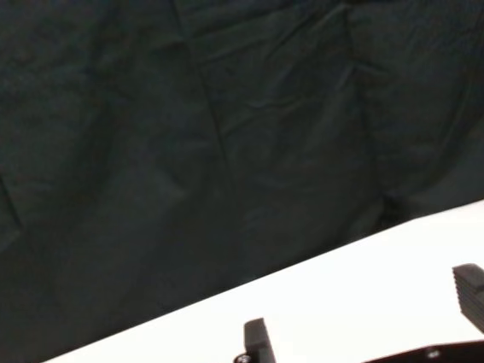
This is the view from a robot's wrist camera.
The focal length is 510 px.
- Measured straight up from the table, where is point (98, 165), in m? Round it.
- Measured up from the table, point (98, 165) is at 0.18 m.
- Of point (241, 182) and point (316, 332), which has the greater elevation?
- The one that's higher is point (241, 182).
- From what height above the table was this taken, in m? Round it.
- The lens's height over the table is 0.22 m.
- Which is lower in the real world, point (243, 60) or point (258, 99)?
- The one that's lower is point (258, 99).
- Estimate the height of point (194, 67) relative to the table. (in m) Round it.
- Measured up from the table, point (194, 67) is at 0.24 m.
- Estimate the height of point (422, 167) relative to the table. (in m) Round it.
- Measured up from the table, point (422, 167) is at 0.06 m.
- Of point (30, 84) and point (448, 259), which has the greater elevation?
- The one that's higher is point (30, 84).
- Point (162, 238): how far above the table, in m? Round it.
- Point (162, 238) is 0.09 m above the table.
